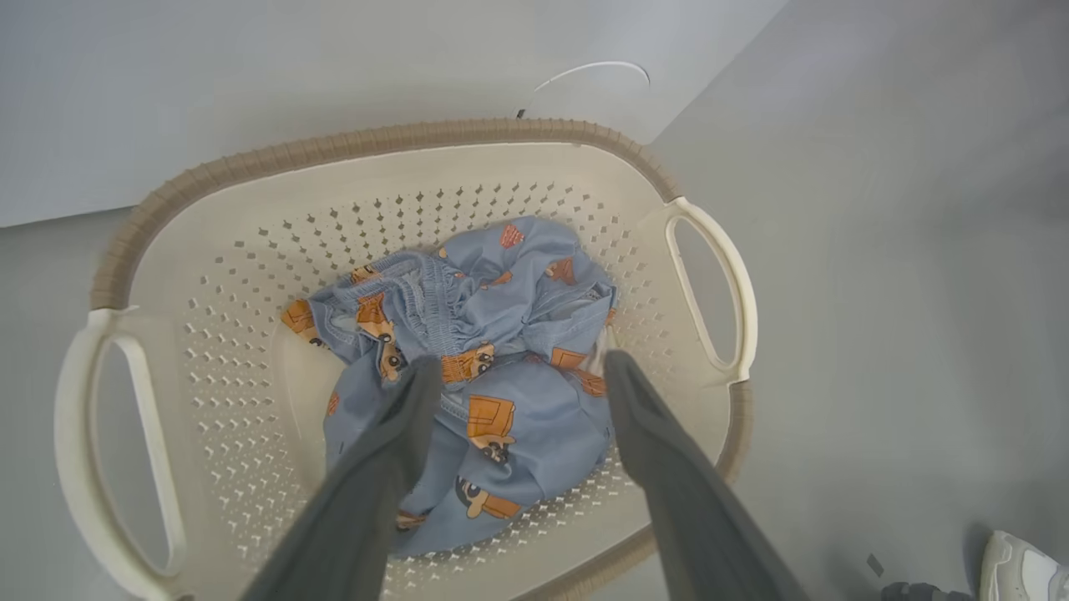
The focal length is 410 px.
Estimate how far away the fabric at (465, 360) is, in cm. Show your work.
Actual size: about 17.0 cm
Edges: (433, 253), (513, 516)
Size in pixels = sqrt((513 - 433)^2 + (516 - 253)^2) = 275 px
Depth = focal length * actual size / size in pixels = 410 * 17.0 / 275 = 25.3 cm
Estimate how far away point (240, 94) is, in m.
0.185
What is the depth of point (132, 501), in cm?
23.6
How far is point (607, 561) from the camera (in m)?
0.188
